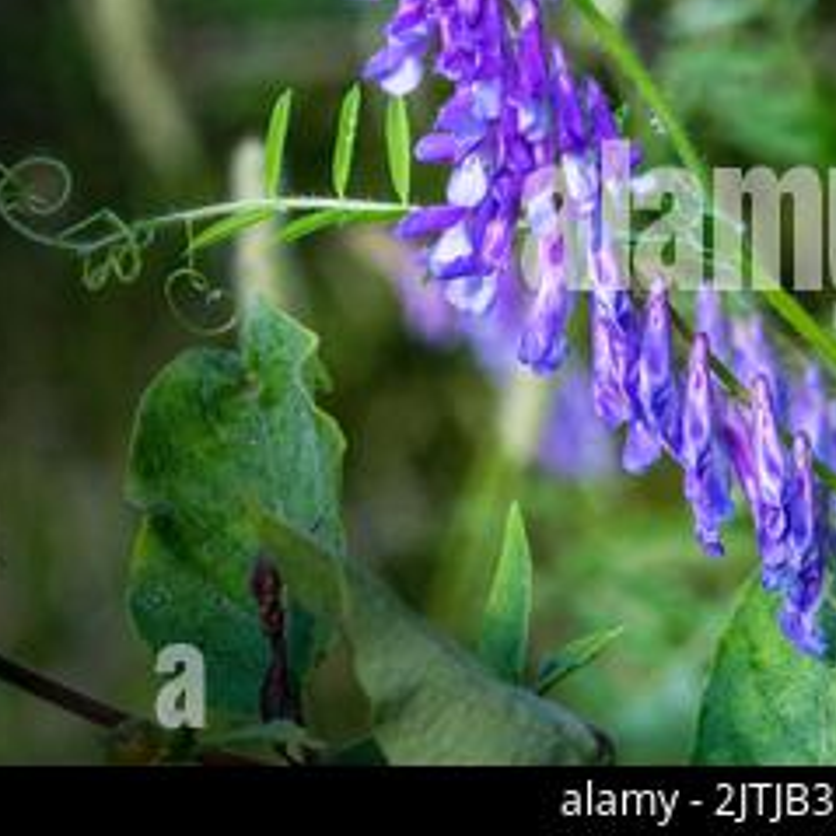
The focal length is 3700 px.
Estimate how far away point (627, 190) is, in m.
0.253
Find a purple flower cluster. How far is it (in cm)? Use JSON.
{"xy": [634, 344], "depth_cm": 25.1}
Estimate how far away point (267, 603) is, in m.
0.255
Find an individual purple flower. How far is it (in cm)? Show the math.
Position in the image: (802, 554)
Opposite edges: (802, 435), (806, 652)
Span in pixels = √((806 - 802)² + (652 - 435)²) = 217 px
Real span ≈ 1.5 cm
Distance = focal length · real span / span in pixels = 3700 · 1.5 / 217 = 25.6 cm
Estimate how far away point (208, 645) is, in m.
0.261
